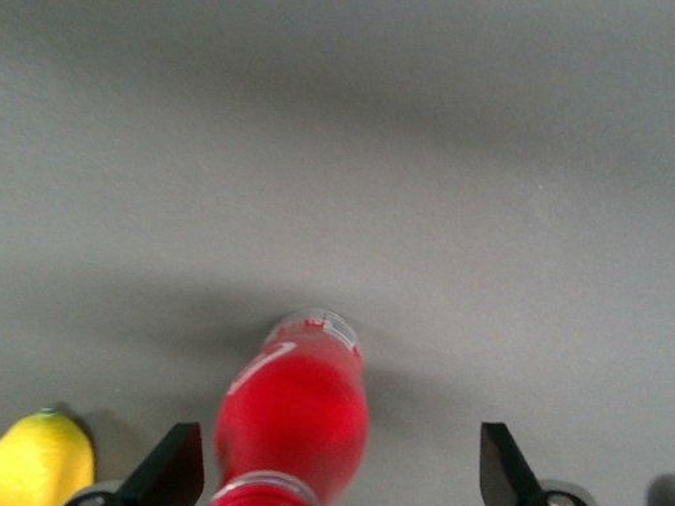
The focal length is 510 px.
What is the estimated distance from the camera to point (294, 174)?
0.27 m

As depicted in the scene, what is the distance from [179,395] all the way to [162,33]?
0.627ft

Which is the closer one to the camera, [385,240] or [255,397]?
[255,397]

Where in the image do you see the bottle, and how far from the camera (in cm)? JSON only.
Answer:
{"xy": [285, 436], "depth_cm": 13.1}

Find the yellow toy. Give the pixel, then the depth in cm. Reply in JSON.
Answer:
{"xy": [25, 470], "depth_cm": 23.1}

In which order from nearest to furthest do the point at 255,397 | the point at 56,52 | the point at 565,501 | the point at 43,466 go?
1. the point at 565,501
2. the point at 255,397
3. the point at 43,466
4. the point at 56,52

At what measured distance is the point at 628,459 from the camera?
0.913 feet

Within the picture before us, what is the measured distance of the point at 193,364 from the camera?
0.27 m

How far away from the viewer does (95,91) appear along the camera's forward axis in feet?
0.88

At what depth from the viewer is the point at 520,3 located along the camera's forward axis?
0.27m

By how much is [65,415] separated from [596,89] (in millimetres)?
337

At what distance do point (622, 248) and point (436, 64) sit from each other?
5.73 inches

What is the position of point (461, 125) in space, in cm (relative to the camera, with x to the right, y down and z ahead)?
(6.7, -6.9, 27.0)

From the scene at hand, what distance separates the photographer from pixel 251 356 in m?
0.27

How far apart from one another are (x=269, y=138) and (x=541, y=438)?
225mm

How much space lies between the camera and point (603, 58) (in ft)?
0.88

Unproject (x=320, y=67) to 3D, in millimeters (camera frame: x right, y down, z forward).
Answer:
(-9, -98, 268)

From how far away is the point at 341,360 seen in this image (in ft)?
0.61

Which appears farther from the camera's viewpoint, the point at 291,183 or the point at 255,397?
the point at 291,183
